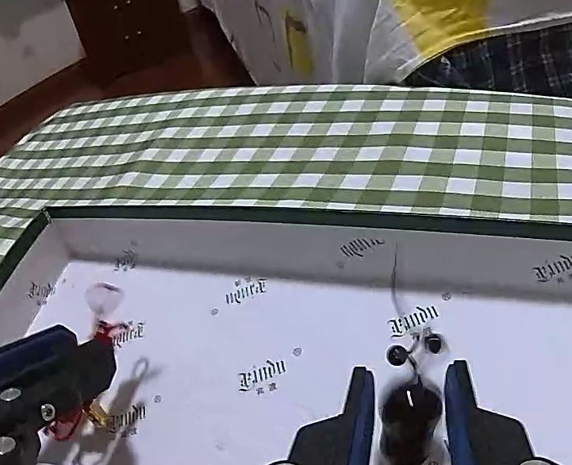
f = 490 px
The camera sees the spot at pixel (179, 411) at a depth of 17.1 centimeters.
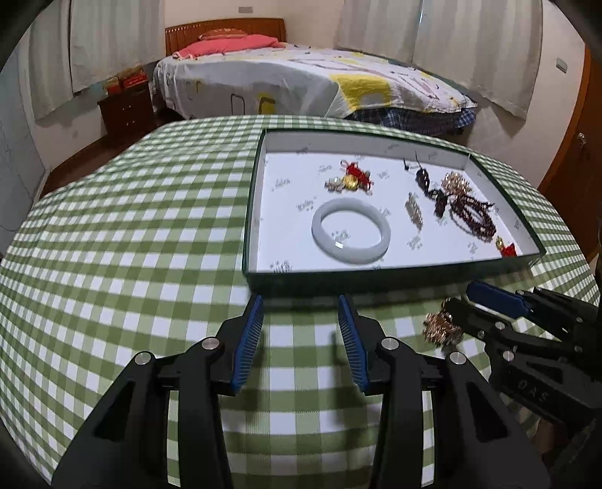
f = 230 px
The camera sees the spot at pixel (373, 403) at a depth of 11.1 centimeters.
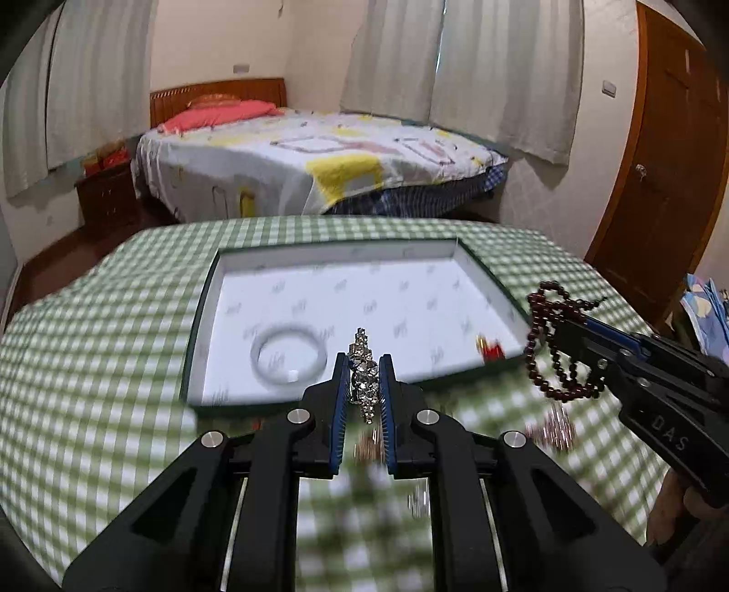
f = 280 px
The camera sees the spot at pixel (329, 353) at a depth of 25.1 centimeters.
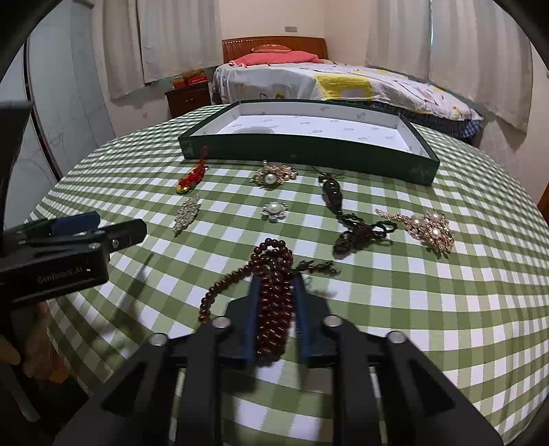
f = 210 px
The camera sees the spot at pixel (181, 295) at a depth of 12.7 centimeters.
